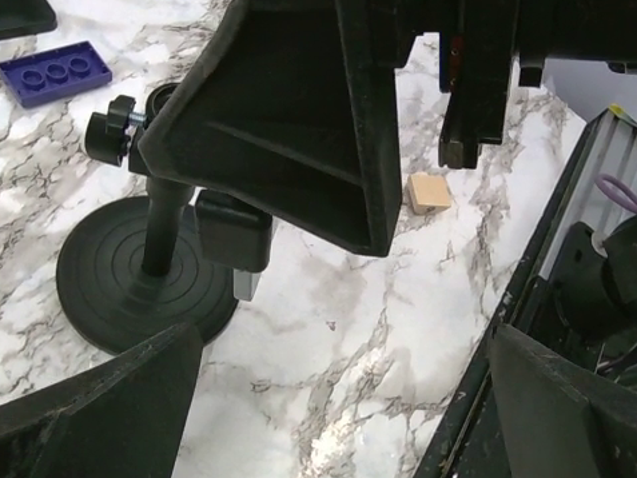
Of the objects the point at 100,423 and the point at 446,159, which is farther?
the point at 446,159

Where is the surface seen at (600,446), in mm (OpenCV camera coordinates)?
(43, 31, 74)

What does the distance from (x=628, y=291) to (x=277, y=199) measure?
0.327 meters

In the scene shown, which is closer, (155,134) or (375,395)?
(155,134)

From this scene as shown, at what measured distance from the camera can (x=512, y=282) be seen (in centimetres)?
45.7

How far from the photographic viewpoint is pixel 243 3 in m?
0.098

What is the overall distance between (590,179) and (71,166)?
501 mm

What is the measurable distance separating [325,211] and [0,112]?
0.326m

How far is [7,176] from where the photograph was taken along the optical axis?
354 millimetres

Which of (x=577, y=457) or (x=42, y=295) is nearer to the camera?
(x=577, y=457)

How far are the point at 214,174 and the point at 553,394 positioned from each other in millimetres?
106

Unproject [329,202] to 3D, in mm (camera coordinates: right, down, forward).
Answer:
(3, -9, 137)

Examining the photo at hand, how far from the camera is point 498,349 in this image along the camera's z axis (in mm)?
134

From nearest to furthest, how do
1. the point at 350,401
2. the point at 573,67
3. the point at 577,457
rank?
the point at 577,457 < the point at 350,401 < the point at 573,67

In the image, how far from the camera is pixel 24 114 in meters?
0.377

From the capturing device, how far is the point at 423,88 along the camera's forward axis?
527mm

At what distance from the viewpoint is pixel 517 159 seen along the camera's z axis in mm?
530

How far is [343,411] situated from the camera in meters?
0.356

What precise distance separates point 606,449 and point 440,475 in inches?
12.71

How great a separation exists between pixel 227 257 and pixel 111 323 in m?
0.167

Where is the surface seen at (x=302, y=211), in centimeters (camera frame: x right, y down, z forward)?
(-0.4, -0.7, 14.1)

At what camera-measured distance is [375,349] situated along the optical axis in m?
0.384

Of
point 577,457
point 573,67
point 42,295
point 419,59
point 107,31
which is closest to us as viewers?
point 577,457
